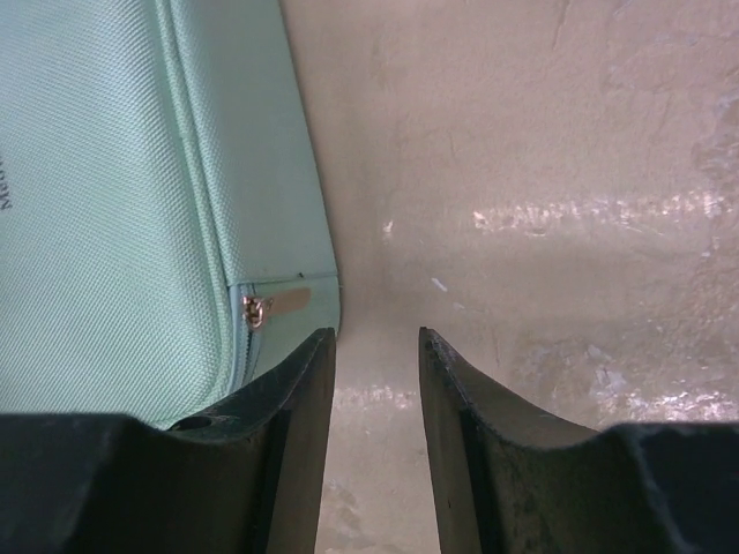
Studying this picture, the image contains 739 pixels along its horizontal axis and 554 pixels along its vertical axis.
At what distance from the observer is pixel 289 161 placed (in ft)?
0.699

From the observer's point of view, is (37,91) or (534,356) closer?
(37,91)

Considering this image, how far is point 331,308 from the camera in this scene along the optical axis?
0.229 meters

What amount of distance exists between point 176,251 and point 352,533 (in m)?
0.187

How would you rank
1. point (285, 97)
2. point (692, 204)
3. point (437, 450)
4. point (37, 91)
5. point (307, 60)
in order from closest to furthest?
point (437, 450)
point (37, 91)
point (692, 204)
point (285, 97)
point (307, 60)

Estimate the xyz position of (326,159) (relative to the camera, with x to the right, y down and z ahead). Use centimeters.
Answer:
(-2.8, -6.7, 24.4)

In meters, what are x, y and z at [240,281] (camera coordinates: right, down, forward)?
(-0.050, -0.001, 0.164)

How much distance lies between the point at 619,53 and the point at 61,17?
22.3 cm

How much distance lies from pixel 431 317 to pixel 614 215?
0.317 feet

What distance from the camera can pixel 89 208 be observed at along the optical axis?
6.55 inches

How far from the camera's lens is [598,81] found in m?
0.199

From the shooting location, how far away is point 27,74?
0.170 metres

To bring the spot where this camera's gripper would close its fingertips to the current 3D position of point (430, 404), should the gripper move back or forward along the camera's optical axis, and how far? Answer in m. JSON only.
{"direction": "back", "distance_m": 0.033}

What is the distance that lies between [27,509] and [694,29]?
0.822ft

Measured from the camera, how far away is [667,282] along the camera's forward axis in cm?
19.5

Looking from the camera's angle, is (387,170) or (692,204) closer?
(692,204)

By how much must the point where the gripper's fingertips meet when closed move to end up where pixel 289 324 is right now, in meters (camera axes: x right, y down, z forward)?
(-0.036, -0.001, 0.039)

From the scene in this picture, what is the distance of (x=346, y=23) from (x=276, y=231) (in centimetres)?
12.5

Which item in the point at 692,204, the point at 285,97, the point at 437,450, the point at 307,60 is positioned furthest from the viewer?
the point at 307,60

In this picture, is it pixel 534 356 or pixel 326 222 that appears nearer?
pixel 534 356

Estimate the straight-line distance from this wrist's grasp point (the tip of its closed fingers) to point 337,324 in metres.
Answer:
0.092

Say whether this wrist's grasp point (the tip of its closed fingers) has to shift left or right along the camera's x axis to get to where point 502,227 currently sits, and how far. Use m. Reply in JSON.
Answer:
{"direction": "right", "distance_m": 0.061}

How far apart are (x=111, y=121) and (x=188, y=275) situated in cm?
6.3

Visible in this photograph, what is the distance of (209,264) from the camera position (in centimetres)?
16.2

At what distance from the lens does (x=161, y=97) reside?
0.162m

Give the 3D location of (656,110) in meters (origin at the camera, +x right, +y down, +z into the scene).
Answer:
(0.119, -0.075, 0.192)

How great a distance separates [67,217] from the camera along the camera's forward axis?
17.0 centimetres
